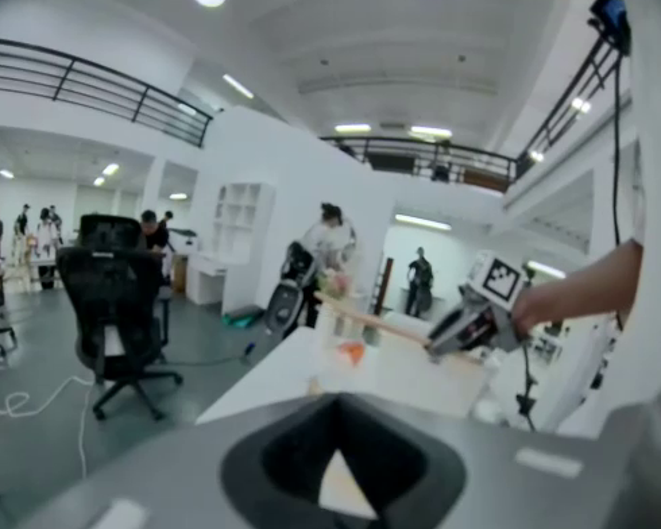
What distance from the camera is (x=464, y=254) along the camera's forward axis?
4.059m

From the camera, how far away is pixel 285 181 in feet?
9.183

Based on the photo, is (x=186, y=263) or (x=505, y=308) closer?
(x=505, y=308)

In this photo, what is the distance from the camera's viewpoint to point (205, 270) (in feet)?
7.984

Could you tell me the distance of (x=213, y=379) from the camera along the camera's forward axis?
4.361 feet

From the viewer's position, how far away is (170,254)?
291.2 cm

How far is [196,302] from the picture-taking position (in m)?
2.684

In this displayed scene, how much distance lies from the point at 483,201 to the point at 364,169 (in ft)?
7.662

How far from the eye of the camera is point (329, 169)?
253.2cm

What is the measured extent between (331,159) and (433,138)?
5107mm

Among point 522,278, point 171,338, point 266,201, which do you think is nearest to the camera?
point 522,278

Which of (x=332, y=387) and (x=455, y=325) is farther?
(x=332, y=387)

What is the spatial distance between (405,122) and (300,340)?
7187 mm

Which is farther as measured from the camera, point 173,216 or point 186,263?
point 173,216

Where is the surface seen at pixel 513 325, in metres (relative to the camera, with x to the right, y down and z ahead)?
(0.285, 0.087, 0.241)

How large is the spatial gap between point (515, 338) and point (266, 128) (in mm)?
3832

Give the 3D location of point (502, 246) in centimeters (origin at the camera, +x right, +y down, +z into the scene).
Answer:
(379.9, -52.0, 373.3)

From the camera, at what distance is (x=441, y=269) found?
13.885ft

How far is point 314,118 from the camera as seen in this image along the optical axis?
6535mm

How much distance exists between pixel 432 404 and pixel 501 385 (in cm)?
242.0

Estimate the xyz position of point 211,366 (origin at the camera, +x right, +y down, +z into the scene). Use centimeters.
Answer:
(-105.0, 85.6, 148.2)

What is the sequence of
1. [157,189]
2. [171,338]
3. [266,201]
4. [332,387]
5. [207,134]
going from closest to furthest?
[332,387]
[171,338]
[266,201]
[157,189]
[207,134]

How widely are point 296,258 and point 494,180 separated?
3.755 metres
